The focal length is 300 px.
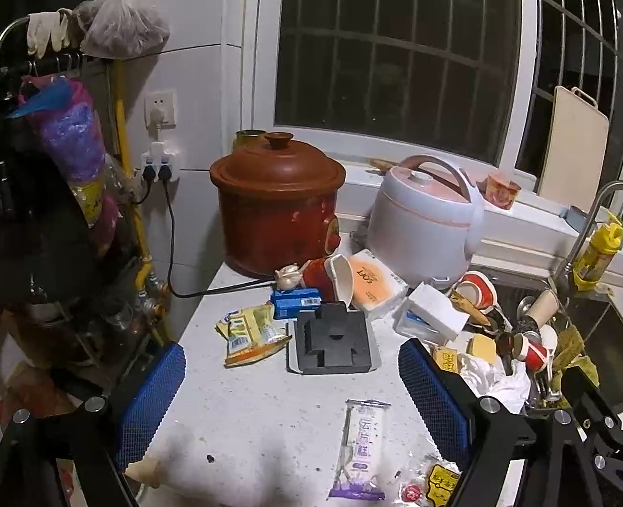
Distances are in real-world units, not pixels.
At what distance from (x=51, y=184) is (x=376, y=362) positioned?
1.854 feet

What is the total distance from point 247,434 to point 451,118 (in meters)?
0.790

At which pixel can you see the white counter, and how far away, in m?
[272,411], 0.323 m

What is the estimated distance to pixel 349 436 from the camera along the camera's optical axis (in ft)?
0.954

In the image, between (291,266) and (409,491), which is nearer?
(409,491)

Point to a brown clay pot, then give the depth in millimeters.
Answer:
(277, 204), 435 millimeters

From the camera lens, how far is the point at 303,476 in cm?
25.5

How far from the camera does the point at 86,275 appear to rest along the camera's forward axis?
38.1 centimetres

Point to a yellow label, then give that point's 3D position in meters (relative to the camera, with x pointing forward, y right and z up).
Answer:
(433,480), at (0.245, 0.148, -0.259)

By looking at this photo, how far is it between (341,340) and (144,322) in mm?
796

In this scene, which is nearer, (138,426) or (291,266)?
(138,426)

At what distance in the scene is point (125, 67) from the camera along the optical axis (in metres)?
0.500

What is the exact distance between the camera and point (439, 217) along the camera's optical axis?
0.425m

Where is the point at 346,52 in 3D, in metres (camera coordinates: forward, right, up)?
(0.590, 0.091, 0.485)

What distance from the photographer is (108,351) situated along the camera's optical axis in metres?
0.780

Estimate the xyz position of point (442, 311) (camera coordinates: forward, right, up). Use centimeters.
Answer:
(41.4, 20.2, -8.6)

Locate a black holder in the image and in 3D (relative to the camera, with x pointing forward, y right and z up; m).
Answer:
(332,341), at (0.386, 0.030, -0.118)

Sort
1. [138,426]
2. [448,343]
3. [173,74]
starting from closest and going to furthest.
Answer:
1. [138,426]
2. [448,343]
3. [173,74]

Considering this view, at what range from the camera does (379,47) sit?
0.577 metres

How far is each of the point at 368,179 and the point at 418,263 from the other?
268 millimetres

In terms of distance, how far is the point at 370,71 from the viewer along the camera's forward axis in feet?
2.008
